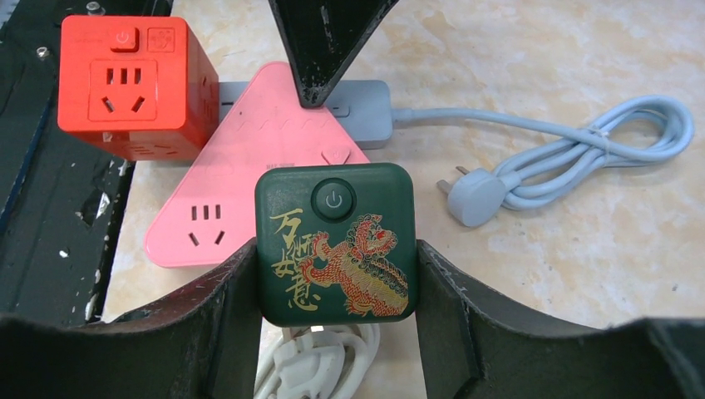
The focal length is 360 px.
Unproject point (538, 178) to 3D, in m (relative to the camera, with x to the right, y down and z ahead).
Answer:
(0.138, -0.018, 0.266)

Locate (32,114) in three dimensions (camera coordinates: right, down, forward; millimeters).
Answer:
(-227, -62, 252)

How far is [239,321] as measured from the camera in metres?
0.10

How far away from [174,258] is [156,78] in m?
0.09

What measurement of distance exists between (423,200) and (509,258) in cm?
6.8

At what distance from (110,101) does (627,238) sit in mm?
328

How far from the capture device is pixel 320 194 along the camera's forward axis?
123mm

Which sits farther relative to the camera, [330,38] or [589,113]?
[589,113]

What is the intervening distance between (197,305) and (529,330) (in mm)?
71

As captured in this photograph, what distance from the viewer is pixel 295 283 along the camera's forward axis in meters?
0.12

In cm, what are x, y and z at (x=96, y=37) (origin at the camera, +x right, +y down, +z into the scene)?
(-12.4, -7.9, 17.2)

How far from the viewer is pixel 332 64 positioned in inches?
7.34

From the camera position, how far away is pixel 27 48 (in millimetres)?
276

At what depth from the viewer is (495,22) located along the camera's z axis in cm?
34.5

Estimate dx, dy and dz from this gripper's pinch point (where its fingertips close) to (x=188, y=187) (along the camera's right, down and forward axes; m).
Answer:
(-0.086, -0.028, 0.046)

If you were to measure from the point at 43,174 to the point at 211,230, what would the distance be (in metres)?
0.14

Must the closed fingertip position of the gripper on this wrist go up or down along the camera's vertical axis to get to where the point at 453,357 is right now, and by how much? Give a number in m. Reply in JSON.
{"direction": "down", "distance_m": 0.020}

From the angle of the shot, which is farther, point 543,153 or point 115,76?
point 543,153

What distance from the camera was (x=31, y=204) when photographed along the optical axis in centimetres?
22.6

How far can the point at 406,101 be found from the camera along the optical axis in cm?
29.1

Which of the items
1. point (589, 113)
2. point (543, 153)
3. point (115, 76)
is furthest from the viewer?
point (589, 113)

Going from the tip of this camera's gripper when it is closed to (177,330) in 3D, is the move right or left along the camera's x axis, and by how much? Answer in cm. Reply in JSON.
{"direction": "left", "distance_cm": 2.9}

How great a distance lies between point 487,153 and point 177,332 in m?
0.26

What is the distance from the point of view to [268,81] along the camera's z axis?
20.7 cm

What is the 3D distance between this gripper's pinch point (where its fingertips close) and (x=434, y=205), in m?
0.12

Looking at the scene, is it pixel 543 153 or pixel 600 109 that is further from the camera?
pixel 600 109

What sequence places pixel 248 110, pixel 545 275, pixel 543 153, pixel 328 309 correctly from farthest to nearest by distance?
1. pixel 543 153
2. pixel 545 275
3. pixel 248 110
4. pixel 328 309
